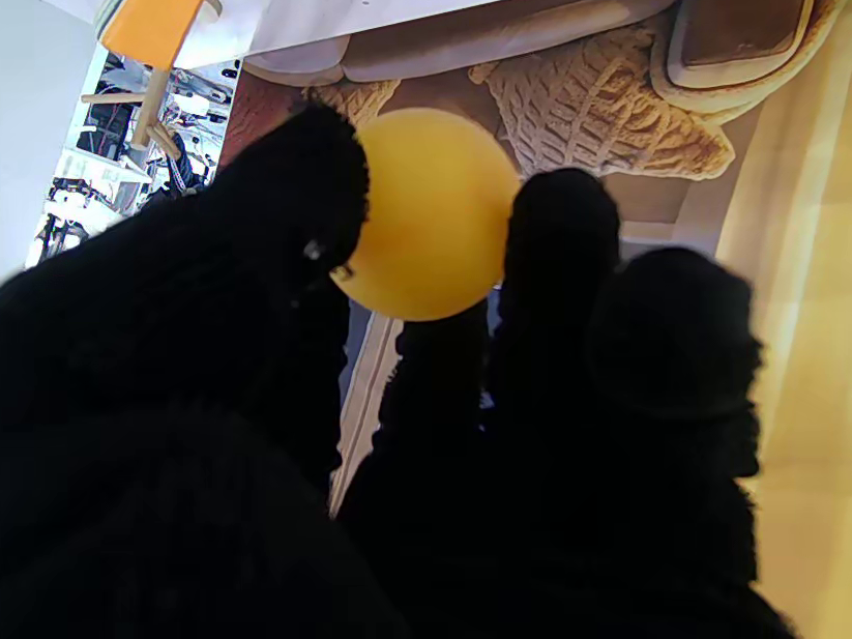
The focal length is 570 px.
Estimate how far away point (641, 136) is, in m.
0.50
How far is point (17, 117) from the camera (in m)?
1.07
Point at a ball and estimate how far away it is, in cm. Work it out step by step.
Position in the image: (422, 269)
Edge pixels: (411, 320), (446, 112)
Apparent span = sqrt((446 - 411)^2 + (320 - 112)^2) = 211 px
Physical span: about 4.3 cm
Depth = focal length * physical span / apparent span = 570 * 4.3 / 211 = 11.6 cm
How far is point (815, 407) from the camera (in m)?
0.36
